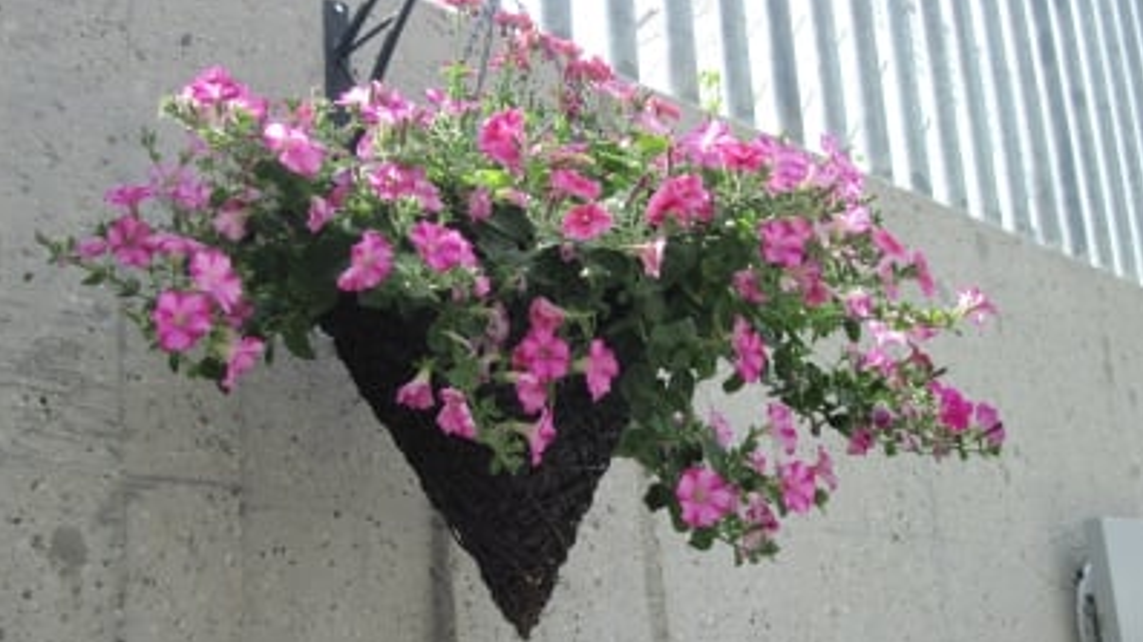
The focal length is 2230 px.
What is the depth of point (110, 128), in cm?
238.4
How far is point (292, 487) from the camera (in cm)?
243.7
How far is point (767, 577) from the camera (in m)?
2.998
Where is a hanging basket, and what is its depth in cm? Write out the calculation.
Position in the image: (464, 467)
Edge pixels: (338, 306), (568, 548)
Apparent size = √((568 − 338)² + (548 − 306)²) = 334 px
True size ≈ 33.0 cm
Distance = focal length × true size / apparent size = 2230 × 33.0 / 334 = 220.3 cm
